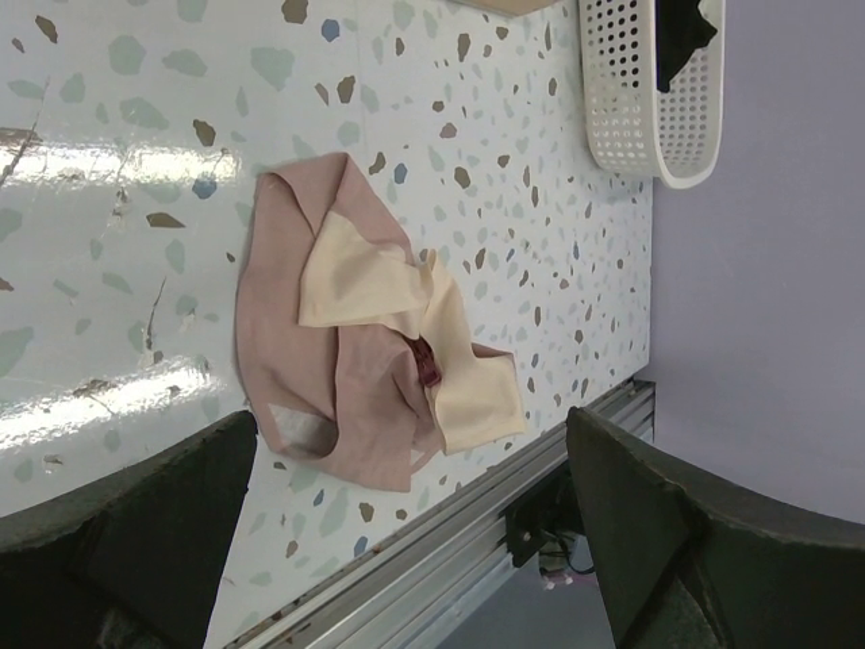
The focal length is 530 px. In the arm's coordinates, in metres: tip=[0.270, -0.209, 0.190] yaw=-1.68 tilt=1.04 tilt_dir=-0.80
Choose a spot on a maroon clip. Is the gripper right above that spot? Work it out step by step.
Maroon clip: pixel (427, 371)
Where the gripper would land: (163, 348)
Error right in the picture ~ 0.160 m
Error up in the picture ~ -0.030 m
Picture right, in the arm's axes = (cos(yaw), sin(yaw)) = (cos(-1.68), sin(-1.68)) = (-0.109, -0.994)
Picture up, in the arm's axes = (-sin(yaw), cos(yaw)) = (0.994, -0.109)
Move = error right * picture right + error up * picture up = 0.160 * (-0.109, -0.994) + (-0.030) * (0.994, -0.109) = (-0.047, -0.156) m
New position = tip + move = (0.270, -0.209) + (-0.047, -0.156) = (0.223, -0.365) m
Length of the move = sqrt((-0.047)**2 + (-0.156)**2) = 0.163 m
Lined up (within 0.02 m)? 0.163 >= 0.02, so no
